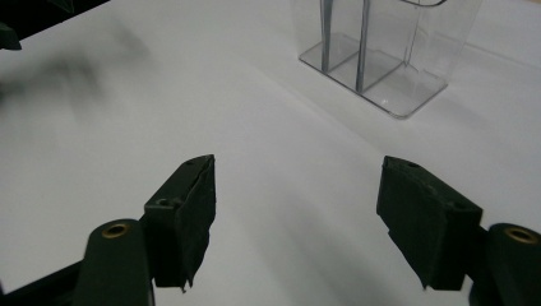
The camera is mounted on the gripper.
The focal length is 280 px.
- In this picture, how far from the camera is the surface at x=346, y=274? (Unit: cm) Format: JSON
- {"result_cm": 15}
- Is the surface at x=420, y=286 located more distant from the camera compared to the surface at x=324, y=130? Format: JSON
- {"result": false}
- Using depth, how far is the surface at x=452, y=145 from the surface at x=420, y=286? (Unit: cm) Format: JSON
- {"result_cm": 10}
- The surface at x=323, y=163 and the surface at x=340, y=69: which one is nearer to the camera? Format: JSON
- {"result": "surface at x=323, y=163"}
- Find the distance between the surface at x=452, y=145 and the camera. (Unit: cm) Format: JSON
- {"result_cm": 19}
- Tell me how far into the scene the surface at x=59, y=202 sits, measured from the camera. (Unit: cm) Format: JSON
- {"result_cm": 24}
